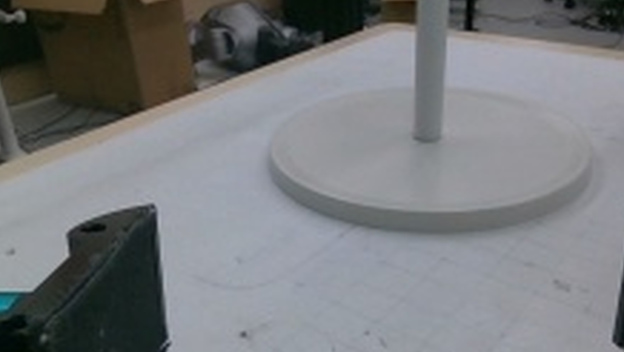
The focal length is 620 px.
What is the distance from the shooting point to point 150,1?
83.99 inches

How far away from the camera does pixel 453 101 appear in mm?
472

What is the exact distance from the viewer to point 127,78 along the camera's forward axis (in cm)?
228.1

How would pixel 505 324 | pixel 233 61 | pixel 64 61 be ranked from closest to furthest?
1. pixel 505 324
2. pixel 64 61
3. pixel 233 61

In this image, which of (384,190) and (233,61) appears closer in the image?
(384,190)

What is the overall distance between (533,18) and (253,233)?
11.028 ft

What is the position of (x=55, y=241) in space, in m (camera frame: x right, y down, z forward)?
(-0.141, 0.037, 0.345)

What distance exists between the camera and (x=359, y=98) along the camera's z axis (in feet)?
1.60

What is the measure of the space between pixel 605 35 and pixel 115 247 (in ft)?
10.85

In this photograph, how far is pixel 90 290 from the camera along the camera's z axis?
77 millimetres

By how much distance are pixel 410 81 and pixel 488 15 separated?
311.6cm

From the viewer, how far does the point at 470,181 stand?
1.167 feet

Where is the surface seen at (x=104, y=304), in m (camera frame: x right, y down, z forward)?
(-0.027, 0.017, 0.080)

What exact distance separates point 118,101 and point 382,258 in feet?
7.23

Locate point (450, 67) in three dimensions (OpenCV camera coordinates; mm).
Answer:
(131, -102, 589)

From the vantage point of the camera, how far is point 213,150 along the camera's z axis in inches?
17.54

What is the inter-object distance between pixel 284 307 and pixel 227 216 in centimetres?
9.5

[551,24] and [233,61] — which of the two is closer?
[233,61]

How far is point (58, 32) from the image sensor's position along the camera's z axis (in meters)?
2.36

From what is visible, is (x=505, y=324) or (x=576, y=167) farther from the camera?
(x=576, y=167)

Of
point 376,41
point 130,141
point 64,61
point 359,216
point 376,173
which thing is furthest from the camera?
point 64,61

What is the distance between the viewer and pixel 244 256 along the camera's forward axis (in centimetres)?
32.0

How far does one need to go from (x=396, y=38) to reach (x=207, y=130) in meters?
0.30
